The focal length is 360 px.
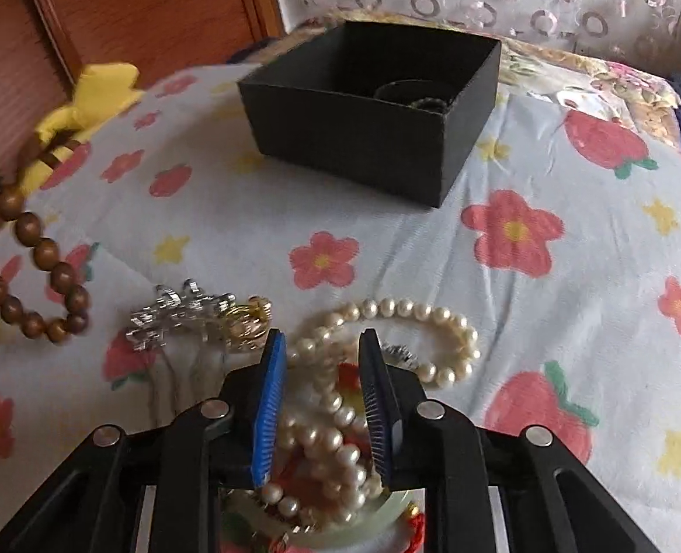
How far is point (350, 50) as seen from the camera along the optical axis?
0.810ft

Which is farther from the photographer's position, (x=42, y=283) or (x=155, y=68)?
(x=155, y=68)

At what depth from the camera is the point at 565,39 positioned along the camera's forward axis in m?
1.29

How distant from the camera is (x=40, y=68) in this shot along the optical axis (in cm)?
50.0

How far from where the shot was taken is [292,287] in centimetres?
16.8

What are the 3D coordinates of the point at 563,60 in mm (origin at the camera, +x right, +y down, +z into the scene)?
(732, -671, 833)

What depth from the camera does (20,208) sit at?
0.09 meters

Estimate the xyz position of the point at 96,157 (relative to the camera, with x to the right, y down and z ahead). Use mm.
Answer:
(-243, -115, 285)

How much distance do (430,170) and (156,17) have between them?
101.0 cm

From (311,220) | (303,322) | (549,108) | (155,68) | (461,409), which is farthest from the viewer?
(155,68)

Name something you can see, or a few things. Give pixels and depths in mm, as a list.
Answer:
- bed [586, 280]: 146 mm
- black box [371, 115]: 155 mm

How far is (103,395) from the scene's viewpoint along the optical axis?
14.4 centimetres

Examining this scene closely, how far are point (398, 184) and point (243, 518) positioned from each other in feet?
0.55

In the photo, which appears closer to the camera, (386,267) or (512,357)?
(512,357)

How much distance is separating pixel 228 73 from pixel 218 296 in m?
0.31

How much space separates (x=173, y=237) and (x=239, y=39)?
1172 mm

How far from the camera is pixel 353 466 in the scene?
4.27 inches

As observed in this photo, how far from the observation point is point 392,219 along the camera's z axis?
18.3 centimetres
